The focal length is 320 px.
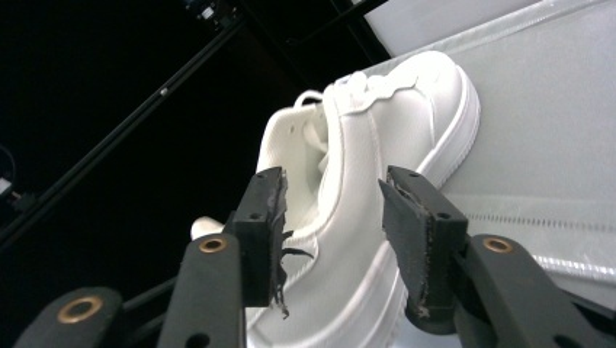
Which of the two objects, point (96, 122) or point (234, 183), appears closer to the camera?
point (96, 122)

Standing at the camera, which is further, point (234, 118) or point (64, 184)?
point (234, 118)

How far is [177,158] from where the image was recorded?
112.8cm

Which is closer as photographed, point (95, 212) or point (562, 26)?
point (562, 26)

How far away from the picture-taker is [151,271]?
3.604 feet

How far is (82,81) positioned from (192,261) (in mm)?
1153

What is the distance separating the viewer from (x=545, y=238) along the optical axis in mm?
149

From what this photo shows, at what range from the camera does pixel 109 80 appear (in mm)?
1000

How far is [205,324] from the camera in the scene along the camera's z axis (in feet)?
0.166

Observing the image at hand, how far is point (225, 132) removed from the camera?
4.047ft

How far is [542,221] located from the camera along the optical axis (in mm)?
155

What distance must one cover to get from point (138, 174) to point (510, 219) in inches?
43.80

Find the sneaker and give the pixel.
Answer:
[371, 167]

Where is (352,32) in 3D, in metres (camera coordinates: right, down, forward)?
(0.164, -0.518, 1.153)

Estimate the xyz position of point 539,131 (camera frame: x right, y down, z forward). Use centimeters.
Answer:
(14.5, -2.6, 19.5)

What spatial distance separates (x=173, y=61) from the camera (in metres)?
1.119

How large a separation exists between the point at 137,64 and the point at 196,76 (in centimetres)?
19.4

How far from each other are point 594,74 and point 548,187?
0.096m
